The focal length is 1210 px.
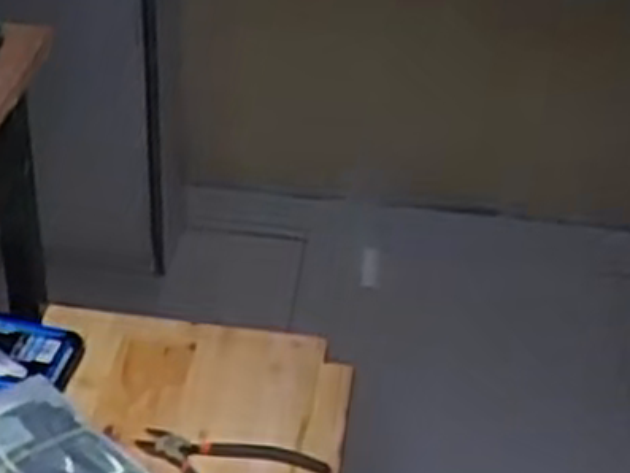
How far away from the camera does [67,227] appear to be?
2.032 meters

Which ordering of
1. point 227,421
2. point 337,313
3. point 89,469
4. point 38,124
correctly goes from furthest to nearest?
point 337,313 > point 38,124 > point 227,421 > point 89,469

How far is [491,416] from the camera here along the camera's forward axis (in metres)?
2.179

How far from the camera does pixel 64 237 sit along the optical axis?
80.53 inches

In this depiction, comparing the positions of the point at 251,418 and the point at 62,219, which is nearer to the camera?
the point at 251,418

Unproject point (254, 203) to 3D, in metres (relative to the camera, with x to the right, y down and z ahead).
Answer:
(-0.103, -0.055, 2.067)

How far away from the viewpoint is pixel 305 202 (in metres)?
2.052

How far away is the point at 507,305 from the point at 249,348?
3.578 ft

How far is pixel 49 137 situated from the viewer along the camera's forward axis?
1.948 meters

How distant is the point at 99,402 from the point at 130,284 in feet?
3.571

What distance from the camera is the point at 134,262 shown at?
208.9cm

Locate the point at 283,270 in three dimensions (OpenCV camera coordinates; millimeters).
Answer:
(-56, 59, 2102)

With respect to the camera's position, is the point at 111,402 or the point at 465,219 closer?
the point at 111,402

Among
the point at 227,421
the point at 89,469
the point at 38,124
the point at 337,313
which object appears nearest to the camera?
the point at 89,469

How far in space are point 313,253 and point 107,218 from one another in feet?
1.167

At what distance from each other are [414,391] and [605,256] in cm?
44.2

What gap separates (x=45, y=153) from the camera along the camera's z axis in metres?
1.964

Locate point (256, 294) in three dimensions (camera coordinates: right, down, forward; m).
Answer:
(-0.103, 0.101, 2.131)

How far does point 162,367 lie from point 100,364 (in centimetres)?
5.4

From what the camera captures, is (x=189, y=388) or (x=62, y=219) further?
(x=62, y=219)

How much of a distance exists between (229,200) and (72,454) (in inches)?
46.79

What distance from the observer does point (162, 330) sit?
1.069 meters

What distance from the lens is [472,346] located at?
2135mm
